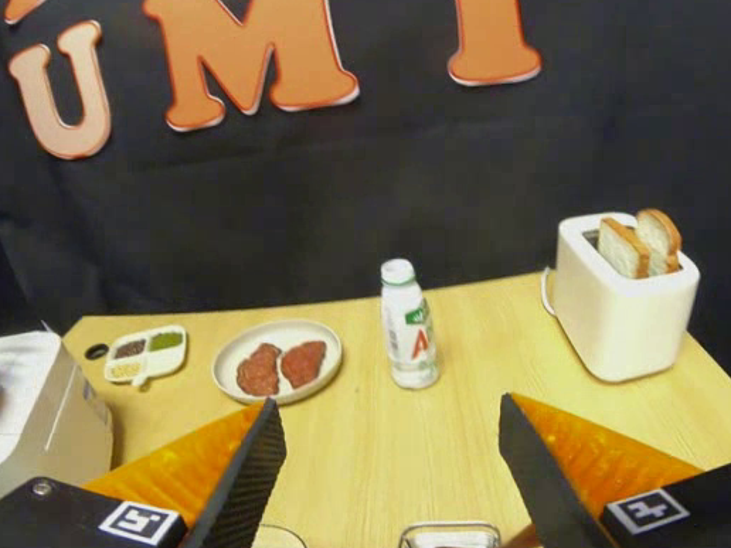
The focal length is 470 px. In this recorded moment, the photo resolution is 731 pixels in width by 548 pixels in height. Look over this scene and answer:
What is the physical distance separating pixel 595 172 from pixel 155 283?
956mm

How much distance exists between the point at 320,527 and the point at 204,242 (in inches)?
26.40

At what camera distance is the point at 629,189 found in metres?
0.75

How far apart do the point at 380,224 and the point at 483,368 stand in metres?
0.38

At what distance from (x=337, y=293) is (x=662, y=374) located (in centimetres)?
62.5

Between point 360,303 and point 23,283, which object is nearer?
point 360,303

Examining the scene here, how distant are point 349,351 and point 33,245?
866 millimetres

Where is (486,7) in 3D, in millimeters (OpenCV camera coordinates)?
(203, -494, 614)

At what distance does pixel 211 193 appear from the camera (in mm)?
823

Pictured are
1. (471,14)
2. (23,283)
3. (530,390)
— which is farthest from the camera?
(23,283)

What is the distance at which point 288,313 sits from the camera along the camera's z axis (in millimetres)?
826

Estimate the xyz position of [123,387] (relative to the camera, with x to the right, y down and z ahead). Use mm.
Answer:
(-399, 230, 667)

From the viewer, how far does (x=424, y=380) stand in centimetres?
56.2

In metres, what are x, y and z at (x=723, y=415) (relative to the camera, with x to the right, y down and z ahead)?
(0.388, 0.202, 0.368)

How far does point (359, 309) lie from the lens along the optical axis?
31.39 inches

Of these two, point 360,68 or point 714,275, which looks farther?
point 714,275

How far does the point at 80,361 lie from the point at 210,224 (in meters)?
0.42

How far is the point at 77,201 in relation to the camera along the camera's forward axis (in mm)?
845

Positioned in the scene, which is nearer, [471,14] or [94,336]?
[471,14]

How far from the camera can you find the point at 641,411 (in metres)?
0.43

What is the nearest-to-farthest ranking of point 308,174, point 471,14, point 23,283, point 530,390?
point 530,390 < point 471,14 < point 308,174 < point 23,283

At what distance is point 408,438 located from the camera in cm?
49.3

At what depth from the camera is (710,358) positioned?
45.0cm
